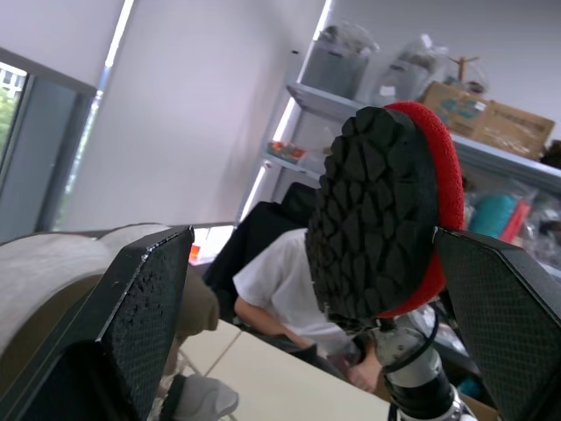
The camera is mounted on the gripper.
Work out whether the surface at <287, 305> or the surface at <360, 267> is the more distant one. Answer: the surface at <287, 305>
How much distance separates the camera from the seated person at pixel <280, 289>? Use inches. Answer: 40.6 inches
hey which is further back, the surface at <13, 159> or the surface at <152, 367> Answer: the surface at <13, 159>
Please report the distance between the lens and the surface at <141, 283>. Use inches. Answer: 2.7 inches
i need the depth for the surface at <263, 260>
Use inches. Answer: 41.9 inches
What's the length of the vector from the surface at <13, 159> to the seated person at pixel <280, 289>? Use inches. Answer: 32.0 inches
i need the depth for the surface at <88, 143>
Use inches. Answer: 40.6 inches
